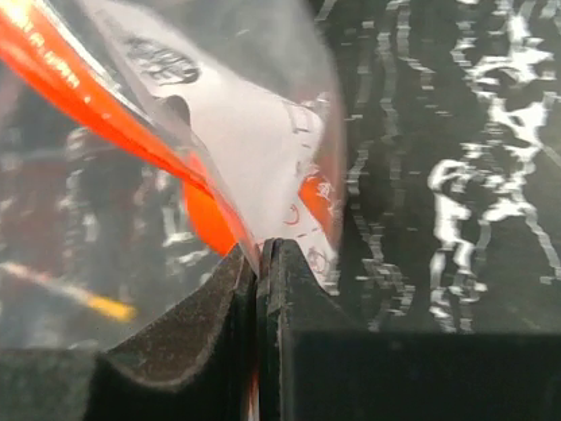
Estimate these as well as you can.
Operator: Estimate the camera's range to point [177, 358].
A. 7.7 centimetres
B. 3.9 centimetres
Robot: A. 7.7 centimetres
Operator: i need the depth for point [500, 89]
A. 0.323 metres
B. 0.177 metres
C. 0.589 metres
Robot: A. 0.323 metres
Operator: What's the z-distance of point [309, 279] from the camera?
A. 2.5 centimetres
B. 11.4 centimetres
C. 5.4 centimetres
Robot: B. 11.4 centimetres
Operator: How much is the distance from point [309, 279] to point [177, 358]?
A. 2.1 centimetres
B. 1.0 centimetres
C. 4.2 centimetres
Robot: C. 4.2 centimetres
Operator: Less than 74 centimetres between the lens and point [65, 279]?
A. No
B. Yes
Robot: B. Yes
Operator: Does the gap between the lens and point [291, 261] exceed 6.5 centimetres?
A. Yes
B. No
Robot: A. Yes
